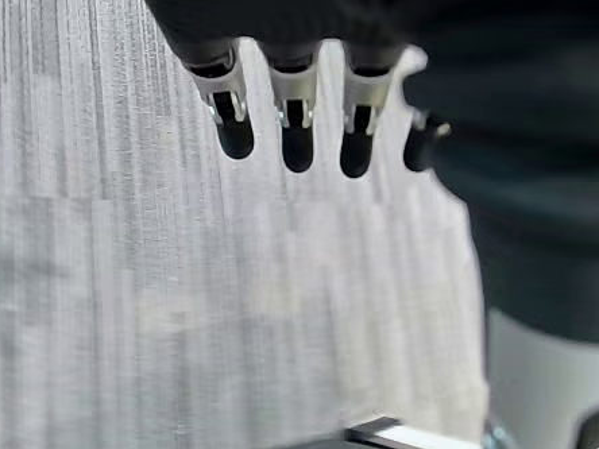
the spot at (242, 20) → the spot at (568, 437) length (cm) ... 13
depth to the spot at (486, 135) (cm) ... 9
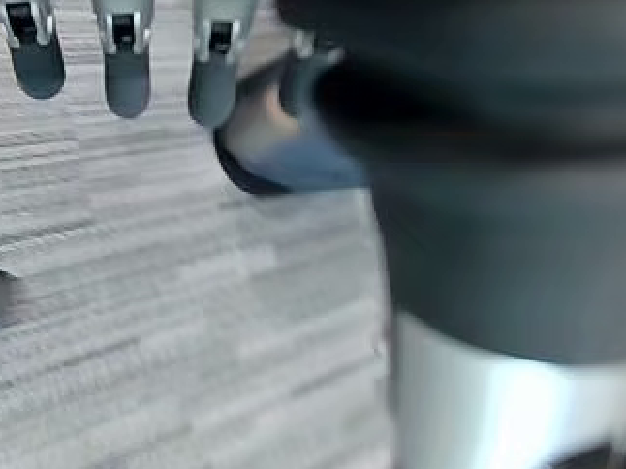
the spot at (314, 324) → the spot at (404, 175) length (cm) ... 75
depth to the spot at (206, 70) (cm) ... 17
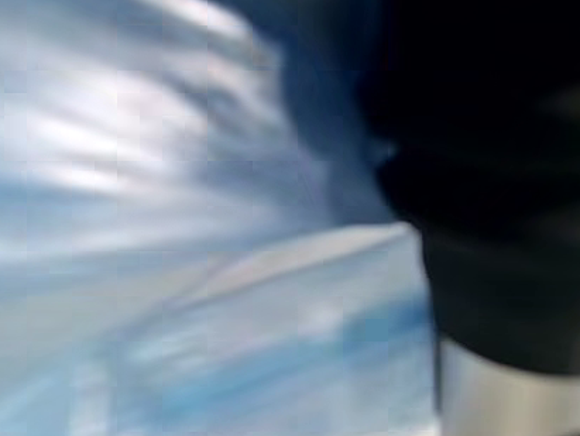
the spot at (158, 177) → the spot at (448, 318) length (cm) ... 11
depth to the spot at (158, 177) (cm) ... 14
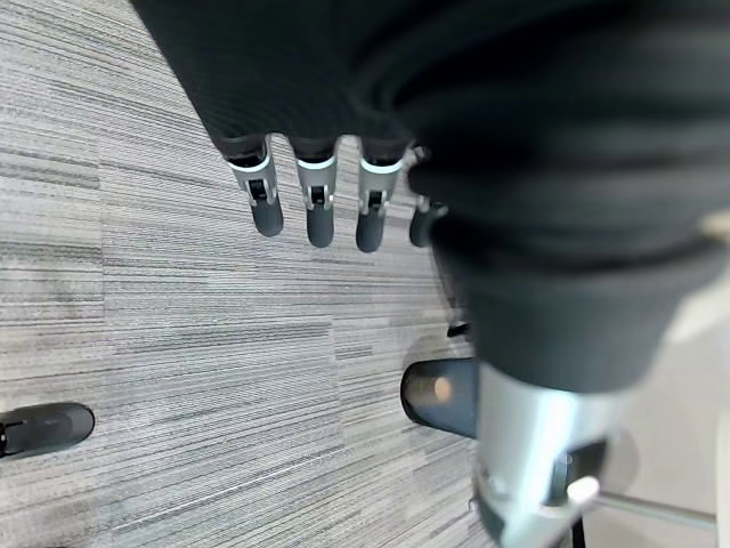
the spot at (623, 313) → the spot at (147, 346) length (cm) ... 61
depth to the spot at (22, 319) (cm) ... 45
